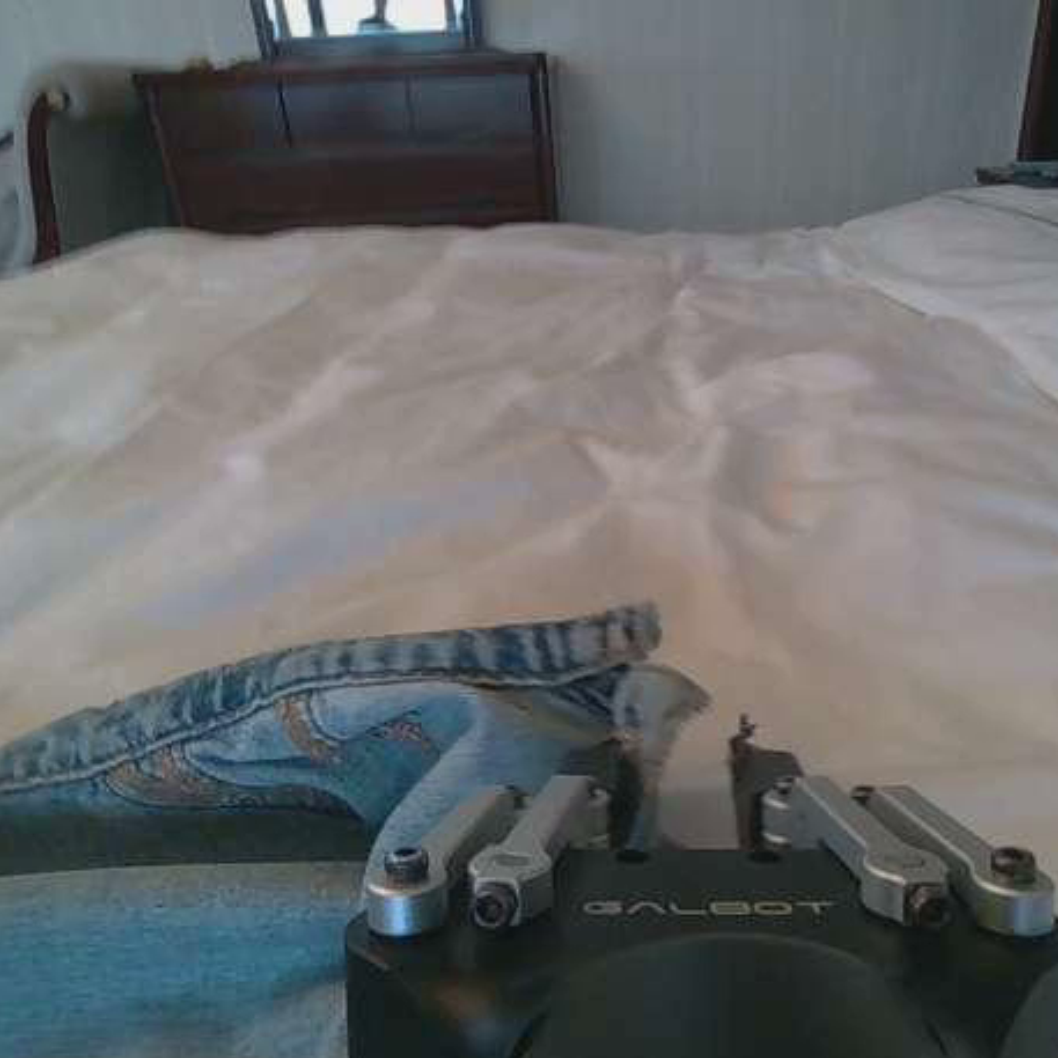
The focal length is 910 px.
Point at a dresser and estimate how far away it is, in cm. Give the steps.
Position in the image: (420, 137)
Opposite edges: (161, 154), (550, 135)
Size in the image = √((550 - 161)² + (154 - 135)²) = 389 px
Physical size ≈ 113.2 cm
Depth = focal length × physical size / size in the image = 910 × 113.2 / 389 = 264.8 cm
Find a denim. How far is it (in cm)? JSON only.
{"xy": [130, 897], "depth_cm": 22.0}
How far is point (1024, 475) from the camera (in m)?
0.47
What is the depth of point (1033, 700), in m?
0.33
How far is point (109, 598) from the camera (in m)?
0.42
